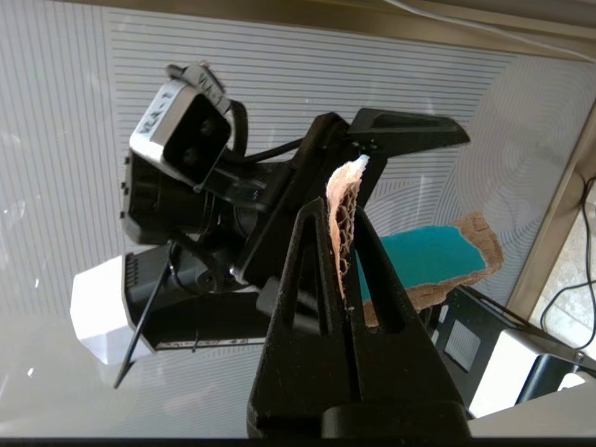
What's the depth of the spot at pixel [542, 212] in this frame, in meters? The spot at pixel [542, 212] sits about 1.153 meters away.
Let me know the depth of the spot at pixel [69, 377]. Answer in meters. About 0.823 meters.
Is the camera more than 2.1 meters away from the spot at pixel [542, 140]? no
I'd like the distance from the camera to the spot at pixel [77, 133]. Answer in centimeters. It's 62.1 centimeters away.
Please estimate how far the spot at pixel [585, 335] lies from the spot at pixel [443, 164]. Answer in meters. Approximately 0.739 meters.
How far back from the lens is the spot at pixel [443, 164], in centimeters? 91.8 centimeters, roughly.
